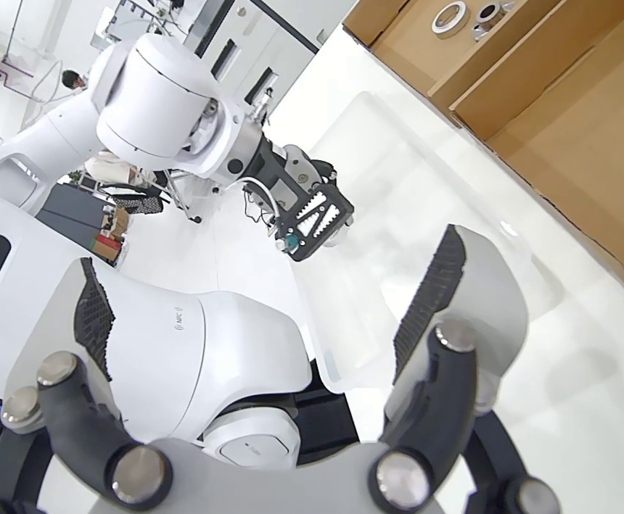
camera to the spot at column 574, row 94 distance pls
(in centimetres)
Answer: 33.1 centimetres
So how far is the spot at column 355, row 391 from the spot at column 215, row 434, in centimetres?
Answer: 22.0 centimetres
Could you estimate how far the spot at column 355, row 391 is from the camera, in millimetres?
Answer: 411 millimetres
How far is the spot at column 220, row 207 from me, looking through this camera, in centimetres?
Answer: 262.9 centimetres
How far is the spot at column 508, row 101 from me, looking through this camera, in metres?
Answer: 0.353 metres
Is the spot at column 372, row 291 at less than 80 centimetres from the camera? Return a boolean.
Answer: True
